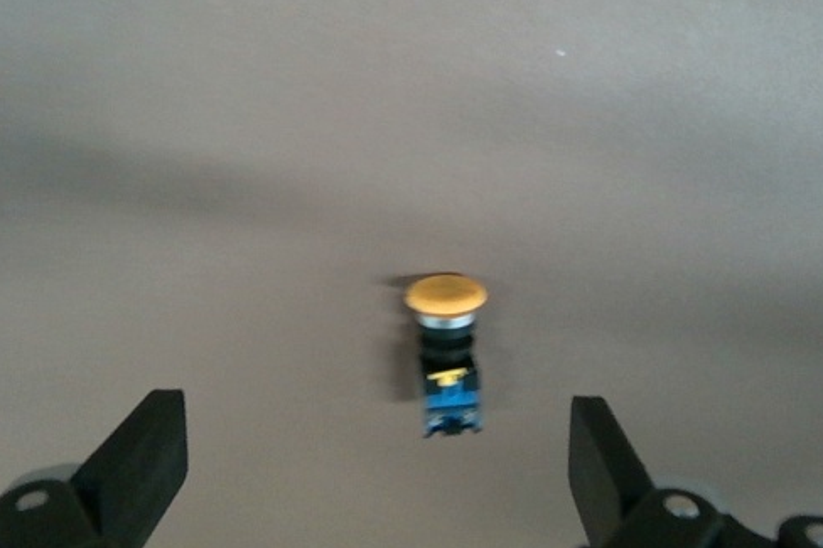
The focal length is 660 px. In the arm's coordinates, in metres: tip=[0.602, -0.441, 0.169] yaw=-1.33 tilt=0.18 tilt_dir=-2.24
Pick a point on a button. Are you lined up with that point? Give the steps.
Button: pixel (447, 353)
Spot straight below the gripper: (361, 230)
Gap right in the picture ≈ 0.040 m
Gap up in the picture ≈ -0.057 m
Picture right, in the arm's axes = (cos(yaw), sin(yaw)) = (cos(-1.33), sin(-1.33)) = (0.238, -0.971)
Picture up, in the arm's axes = (-sin(yaw), cos(yaw)) = (0.971, 0.238)
Move = gap right × picture right + gap up × picture up = 0.040 × (0.238, -0.971) + (-0.057) × (0.971, 0.238) = (-0.046, -0.052) m
Target = tip + move = (0.602, -0.441) + (-0.046, -0.052) = (0.556, -0.493) m
Distance to move = √((-0.046)² + (-0.052)²) = 0.069 m
Lined up (within 0.02 m)? 0.069 ≥ 0.02, so no
